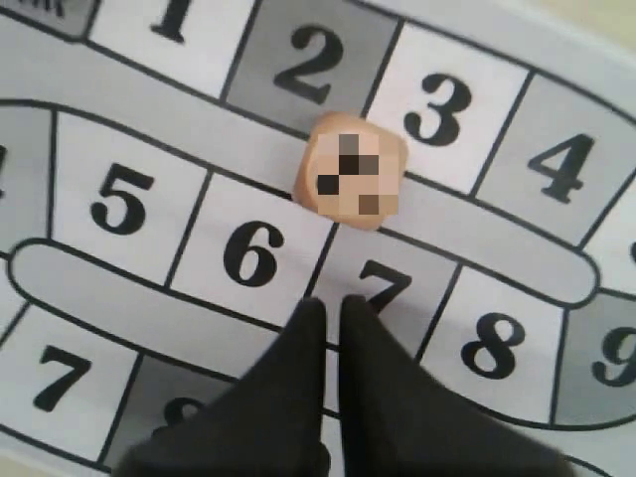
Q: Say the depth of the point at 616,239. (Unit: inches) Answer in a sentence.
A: The distance from the camera to the point at 616,239 is 6.7 inches.
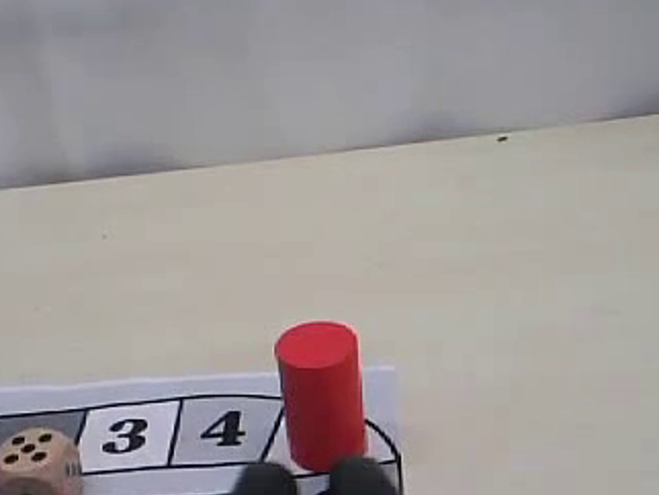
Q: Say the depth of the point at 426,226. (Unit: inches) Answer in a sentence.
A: The distance from the camera to the point at 426,226 is 23.6 inches.
